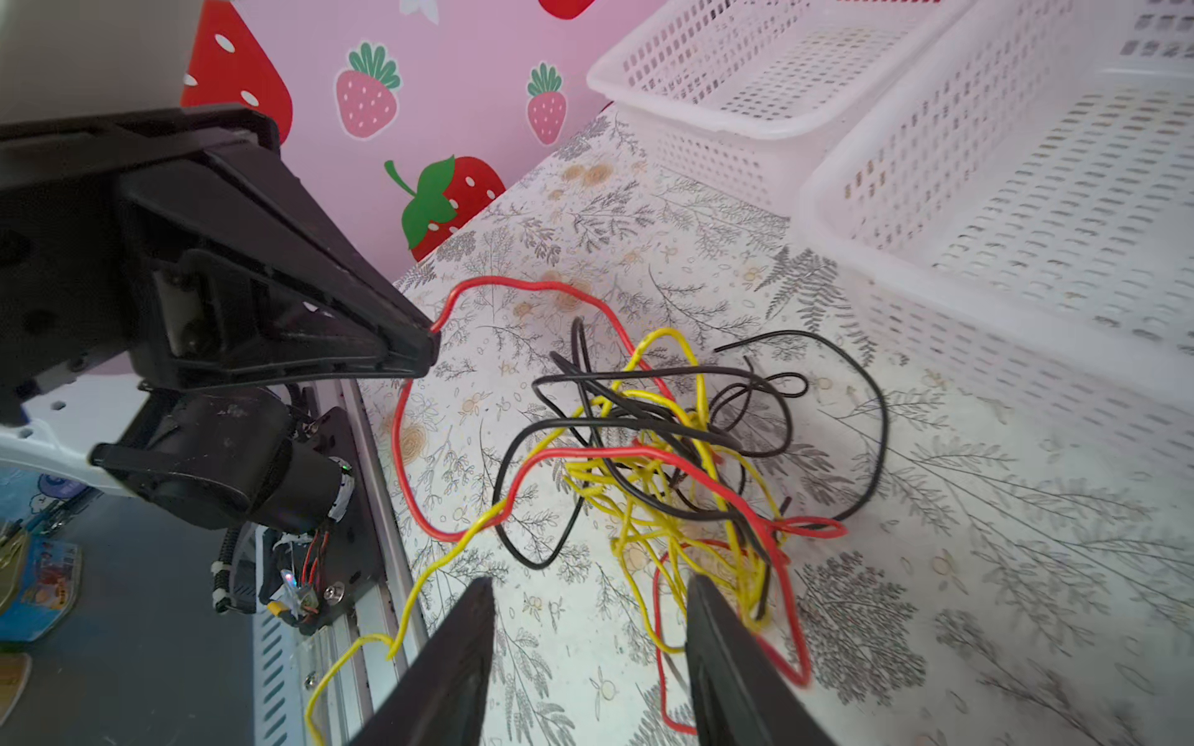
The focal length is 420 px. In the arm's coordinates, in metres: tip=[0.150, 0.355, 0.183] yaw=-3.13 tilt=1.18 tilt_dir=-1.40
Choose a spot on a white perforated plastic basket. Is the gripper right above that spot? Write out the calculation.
White perforated plastic basket: at (997, 208)
Where the gripper would land: (700, 671)
Error right in the picture ≈ 0.245 m
Error up in the picture ≈ 0.235 m
Picture right, in the arm's axes = (cos(yaw), sin(yaw)) = (cos(-3.13), sin(-3.13)) = (-1.000, -0.012)
Picture up, in the arm's axes = (-sin(yaw), cos(yaw)) = (0.012, -1.000)
Move = error right × picture right + error up × picture up = 0.245 × (-1.000, -0.012) + 0.235 × (0.012, -1.000) = (-0.242, -0.238) m
New position = tip + move = (0.150, 0.355) + (-0.242, -0.238) = (-0.092, 0.117) m
Length of the move = √((-0.242)² + (-0.238)²) = 0.339 m
Lined up (within 0.02 m)? 0.339 ≥ 0.02, so no
